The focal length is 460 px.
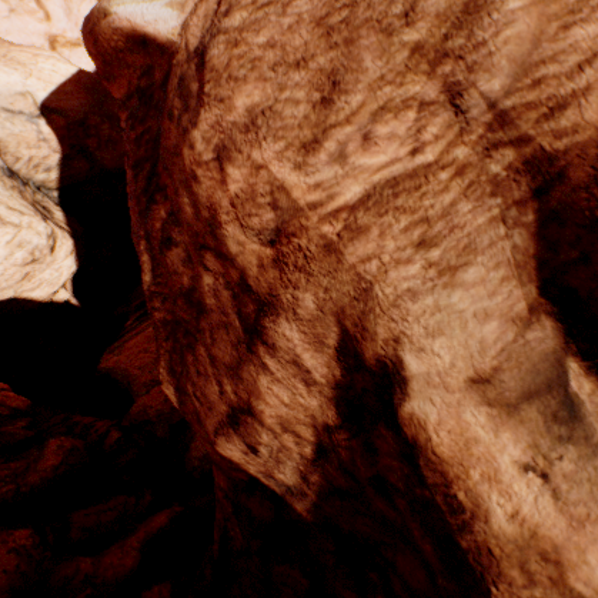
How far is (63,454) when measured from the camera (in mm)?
10052

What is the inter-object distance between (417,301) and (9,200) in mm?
12867

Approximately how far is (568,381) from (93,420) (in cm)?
1343

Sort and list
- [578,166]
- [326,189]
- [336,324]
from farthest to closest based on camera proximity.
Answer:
[336,324]
[326,189]
[578,166]

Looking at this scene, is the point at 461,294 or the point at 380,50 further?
the point at 380,50

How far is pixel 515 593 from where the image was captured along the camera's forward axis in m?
3.64

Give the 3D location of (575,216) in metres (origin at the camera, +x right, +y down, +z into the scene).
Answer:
(2.33, -0.69, 3.70)

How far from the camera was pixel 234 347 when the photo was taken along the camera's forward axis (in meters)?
5.93

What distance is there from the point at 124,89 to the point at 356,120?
451cm

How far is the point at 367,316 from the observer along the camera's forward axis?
14.3 feet

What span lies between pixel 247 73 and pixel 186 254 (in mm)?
2512

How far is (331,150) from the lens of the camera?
14.9 ft

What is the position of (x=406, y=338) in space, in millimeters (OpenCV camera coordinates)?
(1006, 381, 4159)

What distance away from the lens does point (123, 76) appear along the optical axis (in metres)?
7.16

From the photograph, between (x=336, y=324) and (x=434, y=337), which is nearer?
(x=434, y=337)

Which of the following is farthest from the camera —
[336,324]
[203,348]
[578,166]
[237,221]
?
[203,348]

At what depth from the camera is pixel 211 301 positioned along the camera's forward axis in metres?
6.07

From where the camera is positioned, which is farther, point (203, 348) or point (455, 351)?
point (203, 348)

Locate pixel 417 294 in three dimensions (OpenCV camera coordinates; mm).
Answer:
(1103, -29, 4138)

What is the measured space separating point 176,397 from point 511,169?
6558mm

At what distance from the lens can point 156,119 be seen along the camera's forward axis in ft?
21.7

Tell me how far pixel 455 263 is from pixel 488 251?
1.06ft

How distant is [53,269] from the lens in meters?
14.4
